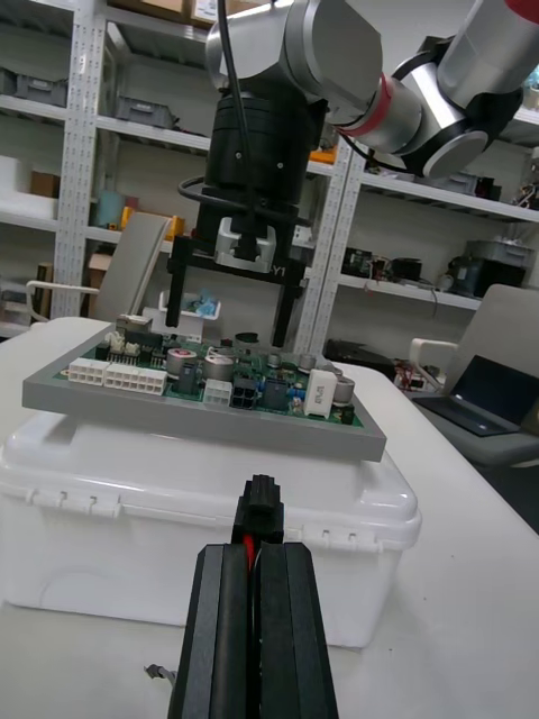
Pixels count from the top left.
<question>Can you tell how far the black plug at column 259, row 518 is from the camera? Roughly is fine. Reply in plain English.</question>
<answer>Roughly 12cm from the viewpoint.</answer>
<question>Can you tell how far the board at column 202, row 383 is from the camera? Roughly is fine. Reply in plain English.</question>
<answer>Roughly 26cm from the viewpoint.</answer>
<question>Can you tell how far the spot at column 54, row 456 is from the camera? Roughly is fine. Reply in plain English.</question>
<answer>Roughly 24cm from the viewpoint.</answer>
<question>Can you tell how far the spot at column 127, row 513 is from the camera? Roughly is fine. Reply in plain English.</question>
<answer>Roughly 24cm from the viewpoint.</answer>
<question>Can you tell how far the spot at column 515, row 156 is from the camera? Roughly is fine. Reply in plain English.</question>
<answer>Roughly 300cm from the viewpoint.</answer>
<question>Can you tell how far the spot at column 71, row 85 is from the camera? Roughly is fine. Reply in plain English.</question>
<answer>Roughly 225cm from the viewpoint.</answer>
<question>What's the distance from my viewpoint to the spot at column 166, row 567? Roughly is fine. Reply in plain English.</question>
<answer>I'd estimate 26cm.</answer>
